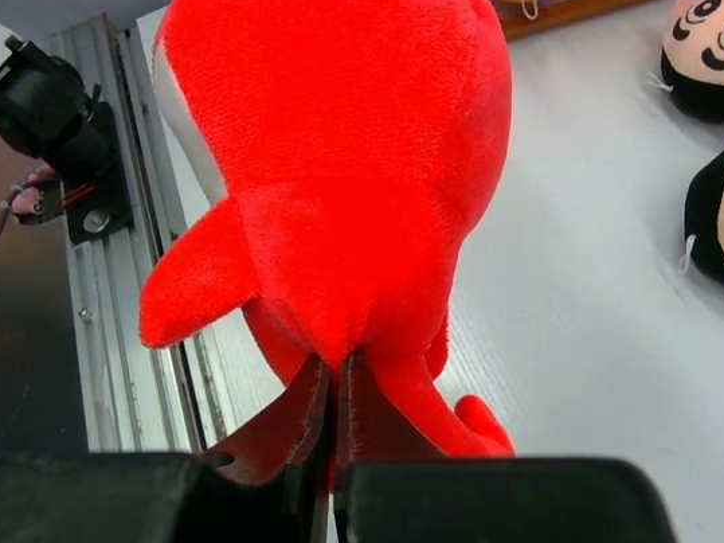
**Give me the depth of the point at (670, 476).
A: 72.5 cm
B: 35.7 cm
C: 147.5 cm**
B

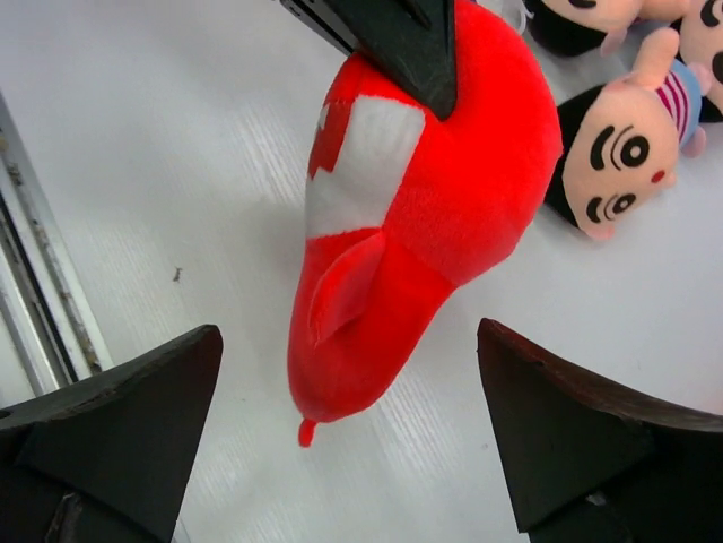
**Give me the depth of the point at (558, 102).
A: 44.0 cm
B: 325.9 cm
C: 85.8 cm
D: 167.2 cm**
A

